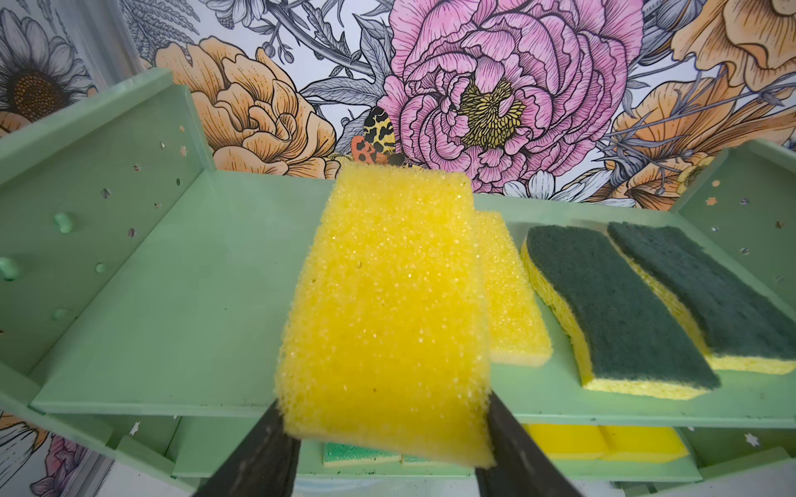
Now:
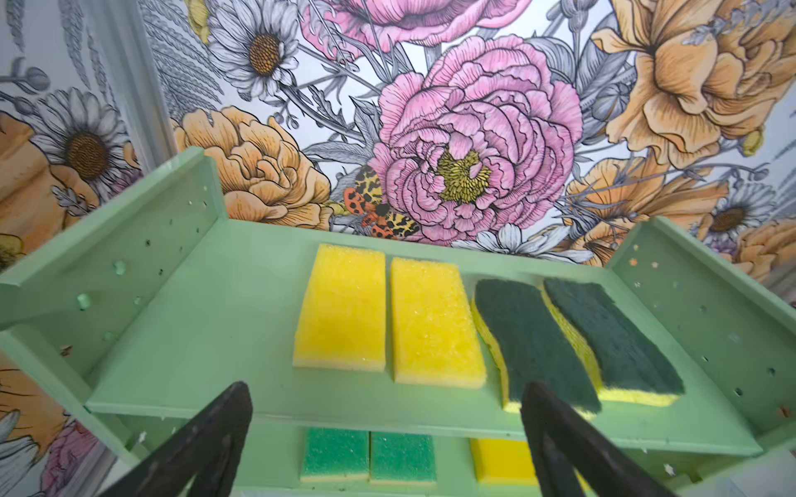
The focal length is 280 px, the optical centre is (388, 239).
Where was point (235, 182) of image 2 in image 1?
[226, 135]
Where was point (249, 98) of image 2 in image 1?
[231, 25]
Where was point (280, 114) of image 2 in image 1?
[270, 45]
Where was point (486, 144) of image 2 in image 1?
[521, 71]
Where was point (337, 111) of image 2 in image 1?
[339, 36]
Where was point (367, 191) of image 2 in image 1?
[378, 140]
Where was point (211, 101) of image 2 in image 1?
[185, 31]
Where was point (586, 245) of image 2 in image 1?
[628, 192]
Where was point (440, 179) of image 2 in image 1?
[464, 119]
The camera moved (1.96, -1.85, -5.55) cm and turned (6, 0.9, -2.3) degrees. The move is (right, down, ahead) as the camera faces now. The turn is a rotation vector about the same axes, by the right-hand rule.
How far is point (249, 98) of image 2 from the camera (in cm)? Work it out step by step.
Same point in image 1: (231, 25)
Lens distortion: small, but non-square pixels can throw off triangulation
Estimated depth ≈ 41.7 cm
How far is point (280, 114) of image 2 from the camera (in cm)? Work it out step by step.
Same point in image 1: (270, 45)
Lens distortion: small, but non-square pixels can throw off triangulation
Estimated depth ≈ 42.9 cm
